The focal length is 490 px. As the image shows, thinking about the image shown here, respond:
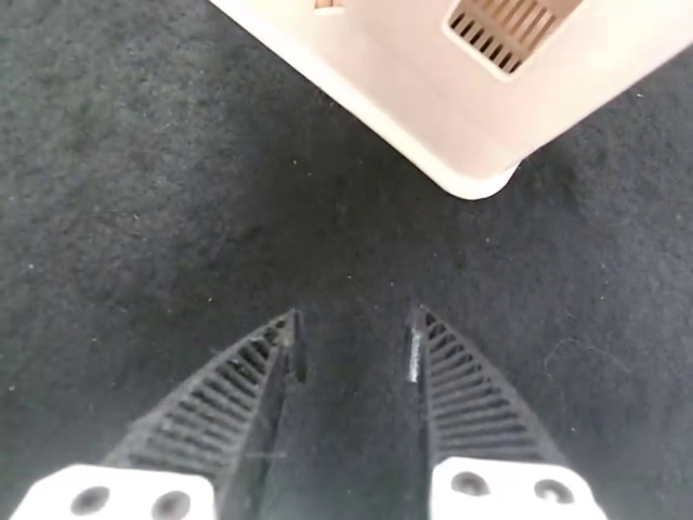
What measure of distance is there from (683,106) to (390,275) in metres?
0.158

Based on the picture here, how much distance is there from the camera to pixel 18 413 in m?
0.134

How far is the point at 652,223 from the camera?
7.64 inches

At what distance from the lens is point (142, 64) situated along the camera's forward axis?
0.166 m

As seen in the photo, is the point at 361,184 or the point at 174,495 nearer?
the point at 174,495

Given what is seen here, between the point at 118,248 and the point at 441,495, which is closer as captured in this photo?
the point at 441,495

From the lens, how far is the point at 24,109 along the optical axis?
154 mm

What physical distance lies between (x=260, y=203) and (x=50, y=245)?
6.3 cm

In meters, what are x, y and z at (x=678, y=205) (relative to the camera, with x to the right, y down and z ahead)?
(0.137, -0.019, 0.199)

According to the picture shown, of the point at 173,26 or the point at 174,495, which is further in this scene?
the point at 173,26

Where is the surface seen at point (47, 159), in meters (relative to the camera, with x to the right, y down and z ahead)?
(-0.090, -0.029, 0.152)

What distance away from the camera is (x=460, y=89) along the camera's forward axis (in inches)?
6.13

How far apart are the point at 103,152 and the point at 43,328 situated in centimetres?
5.6

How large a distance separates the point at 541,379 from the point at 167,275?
0.128 m

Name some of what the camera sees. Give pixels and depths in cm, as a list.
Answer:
- worktop [130, 161]: 15.7 cm

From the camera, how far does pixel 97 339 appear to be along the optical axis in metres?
0.142

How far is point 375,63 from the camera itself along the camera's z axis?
166 mm

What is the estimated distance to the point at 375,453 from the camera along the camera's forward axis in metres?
0.150
